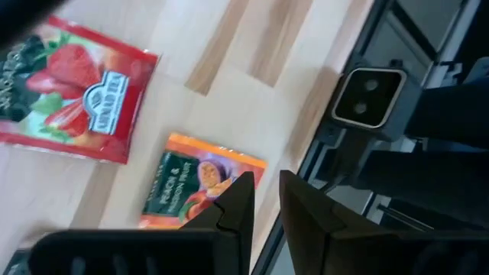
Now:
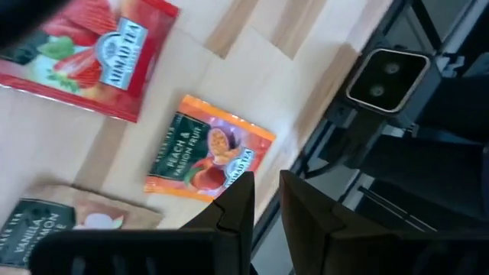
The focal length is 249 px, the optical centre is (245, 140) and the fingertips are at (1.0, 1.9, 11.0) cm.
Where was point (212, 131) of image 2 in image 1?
[201, 165]
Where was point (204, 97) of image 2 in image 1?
[190, 133]
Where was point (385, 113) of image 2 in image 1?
[371, 129]
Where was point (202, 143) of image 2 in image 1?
[193, 178]
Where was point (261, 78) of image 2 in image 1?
[245, 109]
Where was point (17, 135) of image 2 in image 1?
[13, 188]
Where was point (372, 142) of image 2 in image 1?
[364, 159]
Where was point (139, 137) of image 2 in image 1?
[130, 178]
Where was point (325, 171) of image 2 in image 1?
[325, 191]
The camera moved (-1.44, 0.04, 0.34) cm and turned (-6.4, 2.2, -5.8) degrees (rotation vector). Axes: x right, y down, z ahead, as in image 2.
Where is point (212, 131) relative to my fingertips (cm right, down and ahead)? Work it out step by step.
In image 1: (201, 165)
Lens distortion: small
Corrected for the turn = (201, 165) rotated by (6.4, -2.2, 5.8) degrees = (190, 132)
Shift in x = 190 - 212 = -22 px
Pixels from centre = 190 - 245 = -55 px
Depth = (focal length * move right - pixels from centre * move ahead) / shift = (249 * (-1.44) - (-55) * 0.34) / (-22) = (-358.56 - (-18.7)) / (-22) = -339.86 / (-22) = 15.4 cm
Right of the camera = (x - centre x) * depth / focal length = (212 - 245) * 15.4 / 249 = -2.0 cm
Down from the camera = (y - centre y) * depth / focal length = (131 - 140) * 15.4 / 249 = -0.6 cm
Offset = (right, down, depth) - fingertips = (-2.0, -0.6, 15.4) - (1.0, 1.9, 11.0) = (-3.0, -2.5, 4.4) cm
Would the fingertips close on that exact spot? no
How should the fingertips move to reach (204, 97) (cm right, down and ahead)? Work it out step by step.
In image 1: (190, 133)
Lens distortion: small
Corrected for the turn = (190, 133) rotated by (6.4, -2.2, 5.8) degrees = (182, 99)
Shift in x = 182 - 204 = -22 px
Pixels from centre = 182 - 245 = -63 px
Depth = (focal length * move right - pixels from centre * move ahead) / shift = (249 * (-1.44) - (-63) * 0.34) / (-22) = (-358.56 - (-21.42)) / (-22) = -337.14 / (-22) = 15.3 cm
Right of the camera = (x - centre x) * depth / focal length = (204 - 245) * 15.3 / 249 = -2.5 cm
Down from the camera = (y - centre y) * depth / focal length = (97 - 140) * 15.3 / 249 = -2.6 cm
Offset = (right, down, depth) - fingertips = (-2.5, -2.6, 15.3) - (1.0, 1.9, 11.0) = (-3.5, -4.5, 4.3) cm
Would the fingertips close on that exact spot? no
